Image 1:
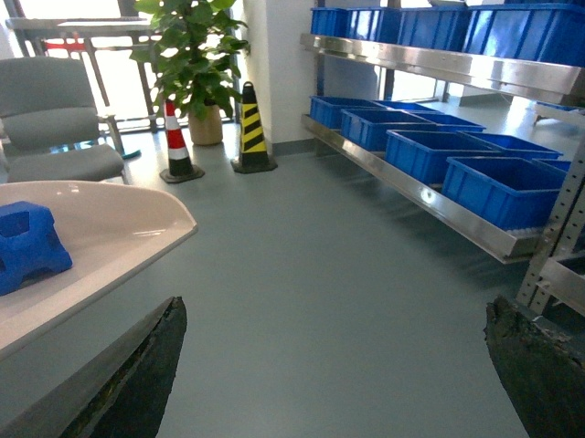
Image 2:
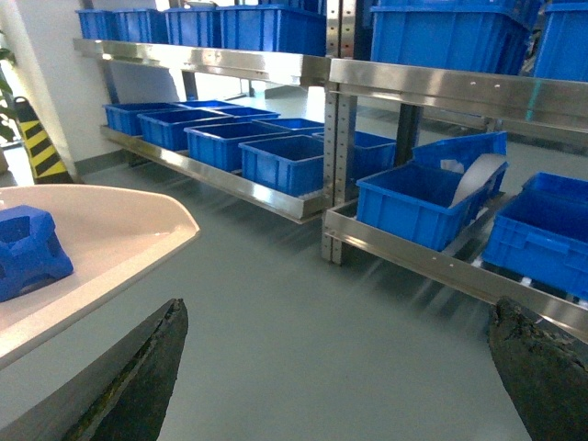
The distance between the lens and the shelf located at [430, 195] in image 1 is 1.6 m.
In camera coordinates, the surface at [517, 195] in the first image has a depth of 1.3 m.
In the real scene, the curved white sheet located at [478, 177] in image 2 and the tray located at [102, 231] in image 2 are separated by 1.5 m, point to point.
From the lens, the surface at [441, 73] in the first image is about 1.4 m away.
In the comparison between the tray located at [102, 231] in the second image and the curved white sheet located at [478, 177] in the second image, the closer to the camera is the tray.
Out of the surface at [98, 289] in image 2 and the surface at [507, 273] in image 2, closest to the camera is the surface at [98, 289] in image 2.
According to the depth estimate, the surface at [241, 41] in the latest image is 1.4 m from the camera.
